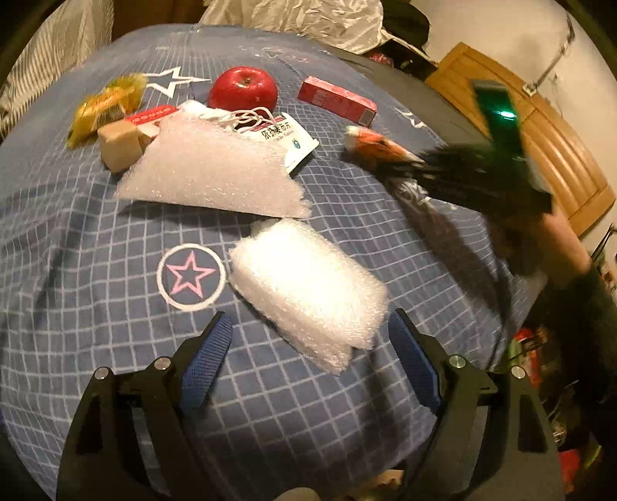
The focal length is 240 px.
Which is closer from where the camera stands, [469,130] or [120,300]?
[120,300]

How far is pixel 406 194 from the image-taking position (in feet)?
0.804

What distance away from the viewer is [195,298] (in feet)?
0.367

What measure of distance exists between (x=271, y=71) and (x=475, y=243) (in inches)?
18.19

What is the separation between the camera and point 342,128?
11.75 inches

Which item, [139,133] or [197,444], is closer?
[197,444]

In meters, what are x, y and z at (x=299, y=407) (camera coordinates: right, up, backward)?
(-0.006, -0.076, -0.103)

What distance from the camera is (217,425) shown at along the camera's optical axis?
0.082 meters

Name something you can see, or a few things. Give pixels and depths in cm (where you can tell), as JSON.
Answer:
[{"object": "blue checked cloth", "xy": [96, 239]}, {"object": "tan block", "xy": [119, 148]}, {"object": "crinkled yellow wrapper", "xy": [106, 106]}, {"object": "long red carton", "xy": [337, 101], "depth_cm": 31.0}]

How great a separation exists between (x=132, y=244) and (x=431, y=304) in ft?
0.687

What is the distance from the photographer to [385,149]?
0.749 ft

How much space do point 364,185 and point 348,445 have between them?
0.222m

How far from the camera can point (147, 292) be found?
10.1cm

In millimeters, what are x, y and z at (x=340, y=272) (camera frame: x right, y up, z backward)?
(15, -8, -117)

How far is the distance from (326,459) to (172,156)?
181mm

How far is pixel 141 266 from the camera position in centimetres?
10.6

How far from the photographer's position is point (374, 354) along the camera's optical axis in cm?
13.0

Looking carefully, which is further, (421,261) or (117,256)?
(421,261)
